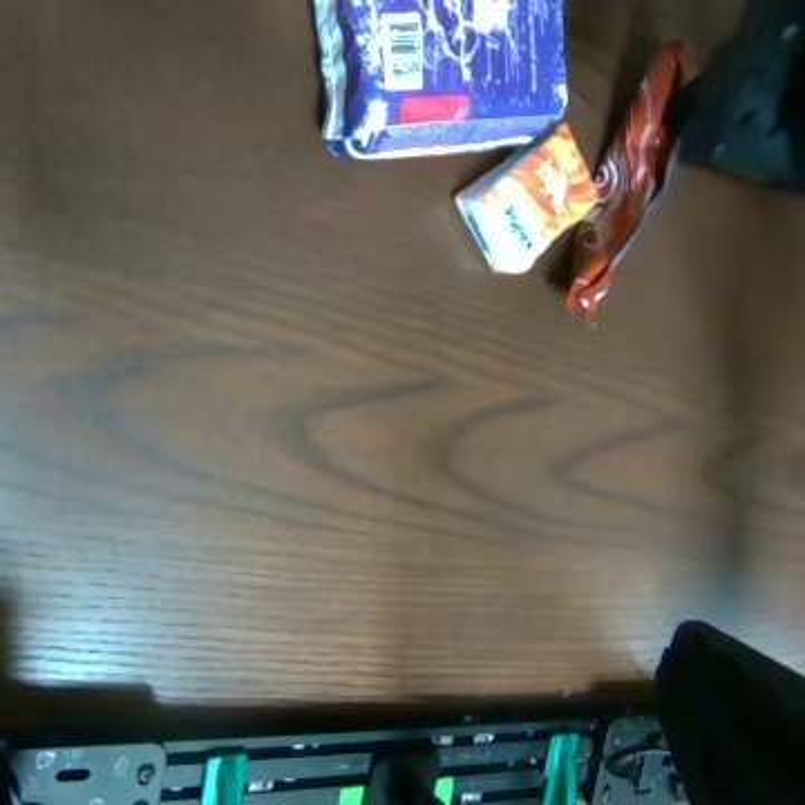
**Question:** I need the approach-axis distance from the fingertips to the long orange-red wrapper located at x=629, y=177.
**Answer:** The gripper's remaining advance to be level with the long orange-red wrapper located at x=629, y=177 is 37.3 centimetres.

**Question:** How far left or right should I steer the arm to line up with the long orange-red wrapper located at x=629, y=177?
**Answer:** Relative to the jaws, the side-to-side position of the long orange-red wrapper located at x=629, y=177 is 19.0 centimetres right.

